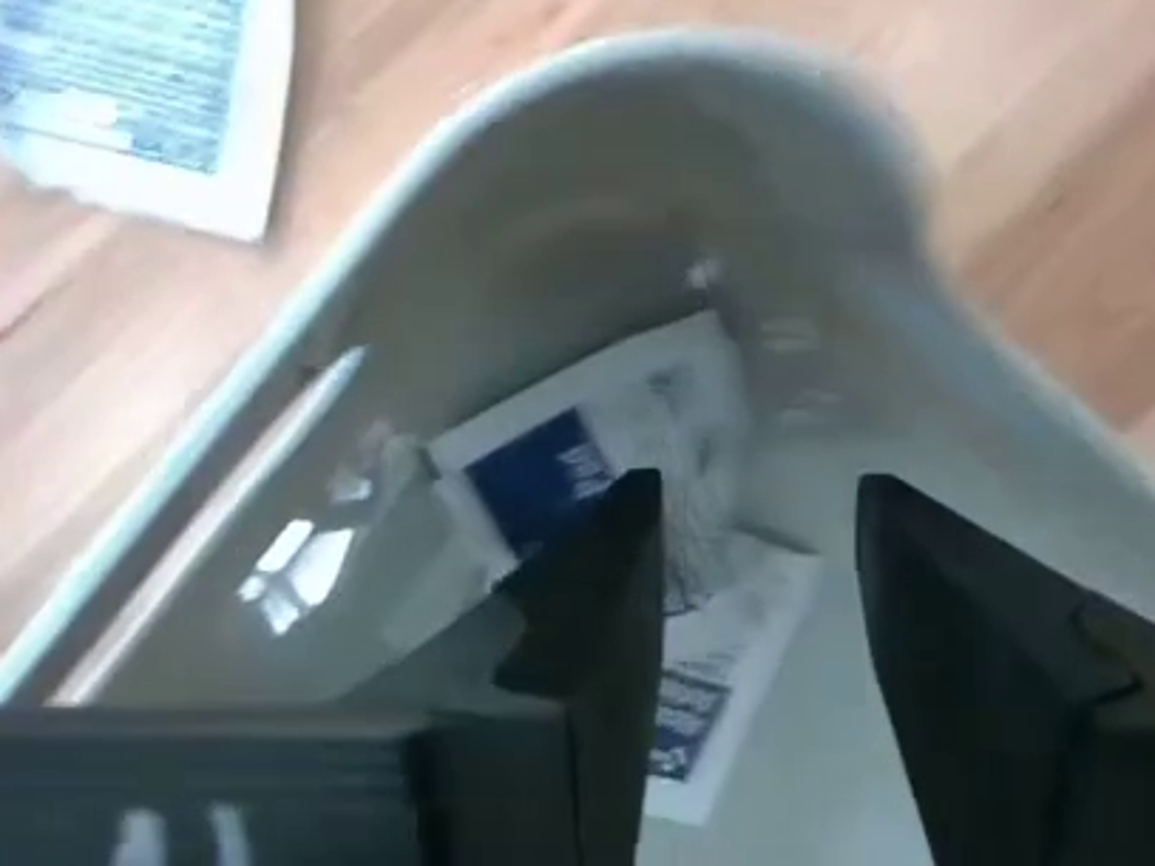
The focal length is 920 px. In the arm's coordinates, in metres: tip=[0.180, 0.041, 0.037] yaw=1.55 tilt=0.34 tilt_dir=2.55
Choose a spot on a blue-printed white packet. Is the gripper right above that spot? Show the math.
Blue-printed white packet: at (642, 410)
Going straight down, the gripper lands at: (712, 468)
Offset right in the image ≈ -0.011 m
Offset up in the image ≈ 0.010 m
Image right, in the arm's axes = (cos(yaw), sin(yaw)) = (cos(1.55), sin(1.55)) = (0.021, 1.000)
Image up, in the arm's axes = (-sin(yaw), cos(yaw)) = (-1.000, 0.021)
Move = offset right · image right + offset up · image up = -0.011 · (0.021, 1.000) + 0.010 · (-1.000, 0.021) = (-0.010, -0.011) m
New position = tip + move = (0.180, 0.041) + (-0.010, -0.011) = (0.170, 0.030) m
Length of the move = √((-0.010)² + (-0.011)²) = 0.015 m
Lined up (within 0.02 m)? 0.015 < 0.02, so yes
